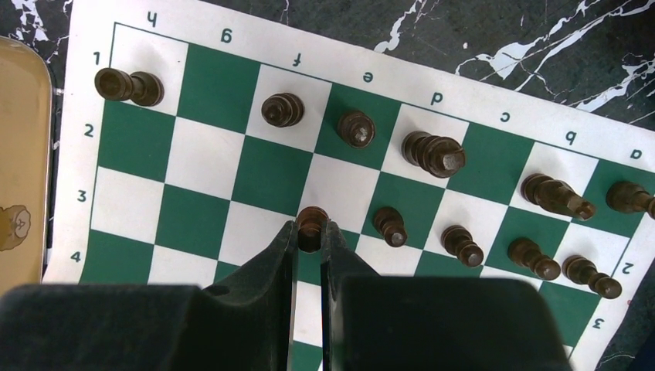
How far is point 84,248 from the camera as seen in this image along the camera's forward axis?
0.190 meters

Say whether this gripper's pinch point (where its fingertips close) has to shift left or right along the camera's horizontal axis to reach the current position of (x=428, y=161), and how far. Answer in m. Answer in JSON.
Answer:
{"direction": "right", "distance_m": 0.048}

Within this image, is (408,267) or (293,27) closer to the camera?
(293,27)

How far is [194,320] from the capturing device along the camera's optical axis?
0.111 ft

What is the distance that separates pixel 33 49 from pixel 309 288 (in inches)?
7.49

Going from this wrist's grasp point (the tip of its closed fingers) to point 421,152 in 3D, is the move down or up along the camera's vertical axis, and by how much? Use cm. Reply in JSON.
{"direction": "up", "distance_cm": 3.3}

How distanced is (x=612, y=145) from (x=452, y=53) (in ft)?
0.326

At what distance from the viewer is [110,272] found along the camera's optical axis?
19.3 cm

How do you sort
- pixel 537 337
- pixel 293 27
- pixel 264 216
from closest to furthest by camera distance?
1. pixel 537 337
2. pixel 293 27
3. pixel 264 216

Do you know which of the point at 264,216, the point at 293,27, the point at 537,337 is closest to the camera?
the point at 537,337

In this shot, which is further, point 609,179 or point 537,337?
point 609,179

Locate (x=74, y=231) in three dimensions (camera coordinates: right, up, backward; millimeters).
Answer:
(-144, -24, -188)

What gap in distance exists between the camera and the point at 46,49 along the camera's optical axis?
167 millimetres

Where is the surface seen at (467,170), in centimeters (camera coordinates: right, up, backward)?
(7.5, 1.0, -17.9)

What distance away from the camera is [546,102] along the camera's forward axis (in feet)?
0.560

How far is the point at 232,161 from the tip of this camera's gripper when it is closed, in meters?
0.061

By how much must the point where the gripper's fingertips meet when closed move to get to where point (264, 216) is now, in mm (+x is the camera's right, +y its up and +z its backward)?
(-27, 2, -36)

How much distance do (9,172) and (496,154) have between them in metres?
0.241

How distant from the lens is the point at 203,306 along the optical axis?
3.6cm

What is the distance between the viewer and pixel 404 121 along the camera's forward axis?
17.3 centimetres

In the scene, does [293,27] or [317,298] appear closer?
[293,27]

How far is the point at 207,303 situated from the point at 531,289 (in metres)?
0.035

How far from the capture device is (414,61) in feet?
0.550

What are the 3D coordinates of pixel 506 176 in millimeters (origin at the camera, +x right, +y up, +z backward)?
(96, 7, -179)

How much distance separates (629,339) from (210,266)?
0.837 ft

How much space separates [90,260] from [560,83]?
0.899ft

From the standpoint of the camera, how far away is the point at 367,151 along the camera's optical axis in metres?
0.177
